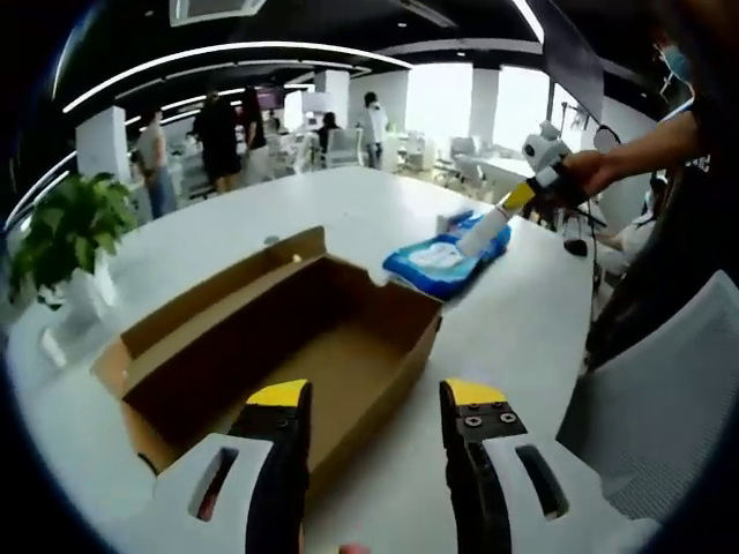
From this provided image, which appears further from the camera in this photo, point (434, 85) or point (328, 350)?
point (434, 85)

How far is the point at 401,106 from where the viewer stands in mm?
4674

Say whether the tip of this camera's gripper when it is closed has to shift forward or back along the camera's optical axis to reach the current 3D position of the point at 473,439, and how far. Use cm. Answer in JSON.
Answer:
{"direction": "back", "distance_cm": 6.2}

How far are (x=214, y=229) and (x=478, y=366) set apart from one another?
0.69 meters

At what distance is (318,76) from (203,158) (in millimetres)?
4477

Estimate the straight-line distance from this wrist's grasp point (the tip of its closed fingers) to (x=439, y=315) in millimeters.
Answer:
112

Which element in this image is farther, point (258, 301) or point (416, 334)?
point (416, 334)

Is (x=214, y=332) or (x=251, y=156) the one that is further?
(x=251, y=156)

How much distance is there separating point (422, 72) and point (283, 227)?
229.62 inches

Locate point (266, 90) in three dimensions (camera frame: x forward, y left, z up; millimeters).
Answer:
(2283, 1475, 2443)

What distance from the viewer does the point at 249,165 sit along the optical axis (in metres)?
2.27

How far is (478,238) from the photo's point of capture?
0.978ft

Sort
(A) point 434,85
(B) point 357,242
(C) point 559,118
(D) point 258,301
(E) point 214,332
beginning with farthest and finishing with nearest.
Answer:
(A) point 434,85, (C) point 559,118, (B) point 357,242, (D) point 258,301, (E) point 214,332

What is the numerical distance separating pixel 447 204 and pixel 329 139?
2.52 m

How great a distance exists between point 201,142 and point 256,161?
2.400 ft

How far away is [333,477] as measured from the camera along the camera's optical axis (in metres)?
0.16

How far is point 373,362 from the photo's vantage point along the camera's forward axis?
0.872ft

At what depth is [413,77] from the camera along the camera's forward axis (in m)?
4.24

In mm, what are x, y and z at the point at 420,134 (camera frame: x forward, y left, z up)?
(4222, -854, 2799)

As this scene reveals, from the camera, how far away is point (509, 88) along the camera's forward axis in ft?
10.21

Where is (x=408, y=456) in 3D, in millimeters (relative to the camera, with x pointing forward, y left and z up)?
(181, -28, -169)

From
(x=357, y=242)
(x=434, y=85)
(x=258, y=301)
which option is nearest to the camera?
(x=258, y=301)

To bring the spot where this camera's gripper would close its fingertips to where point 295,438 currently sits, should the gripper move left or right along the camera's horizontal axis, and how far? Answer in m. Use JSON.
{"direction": "left", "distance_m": 0.025}

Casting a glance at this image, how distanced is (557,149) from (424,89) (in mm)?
5679

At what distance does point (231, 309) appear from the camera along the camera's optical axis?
204 millimetres

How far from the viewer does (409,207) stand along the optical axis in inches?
26.98

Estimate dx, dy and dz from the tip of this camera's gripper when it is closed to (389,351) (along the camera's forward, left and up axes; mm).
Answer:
(155, -17, -39)
